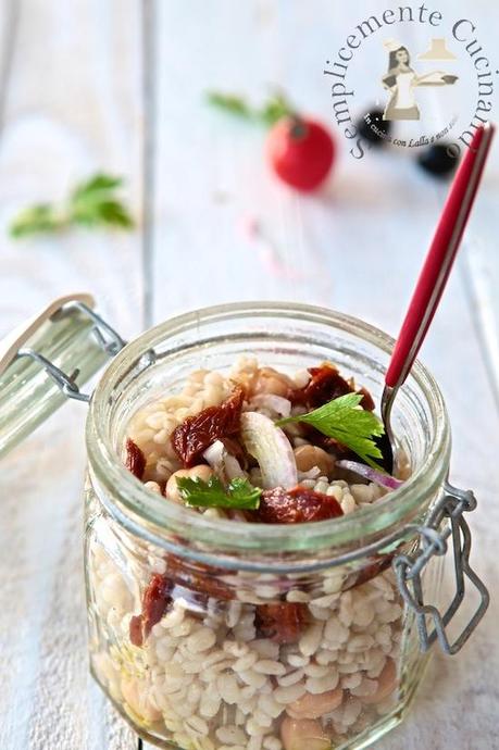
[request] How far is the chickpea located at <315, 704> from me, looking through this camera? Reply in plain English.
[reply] Depth: 40.4cm.
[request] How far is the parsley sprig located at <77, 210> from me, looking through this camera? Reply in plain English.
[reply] Depth: 62.4cm.
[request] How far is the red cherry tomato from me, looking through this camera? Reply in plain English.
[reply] Depth: 62.5cm.
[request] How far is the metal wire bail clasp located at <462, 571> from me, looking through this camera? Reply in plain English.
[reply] Depth: 41.9cm.
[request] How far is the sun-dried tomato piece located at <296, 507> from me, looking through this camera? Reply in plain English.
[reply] Depth: 39.7cm.
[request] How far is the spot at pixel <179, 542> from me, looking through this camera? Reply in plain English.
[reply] Depth: 38.9cm.
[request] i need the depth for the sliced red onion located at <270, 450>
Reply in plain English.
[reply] 41.5cm.
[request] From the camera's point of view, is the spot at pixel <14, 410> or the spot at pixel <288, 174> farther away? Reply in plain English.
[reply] The spot at pixel <288, 174>, I'd say.
